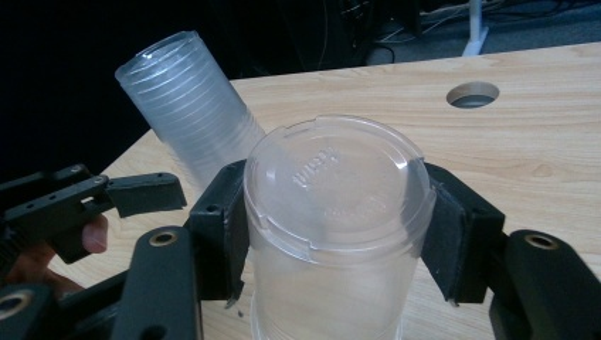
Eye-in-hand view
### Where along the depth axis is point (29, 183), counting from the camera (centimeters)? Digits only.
17.0

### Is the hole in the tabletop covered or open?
The hole in the tabletop is open.

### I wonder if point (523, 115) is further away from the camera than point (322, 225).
yes

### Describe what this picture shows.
A black gripper is around a clear plastic container on a light wood table, with a stack of clear plastic cups behind it and part of a hand at the left.

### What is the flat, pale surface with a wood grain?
It is a tabletop.

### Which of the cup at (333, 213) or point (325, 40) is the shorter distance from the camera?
cup at (333, 213)

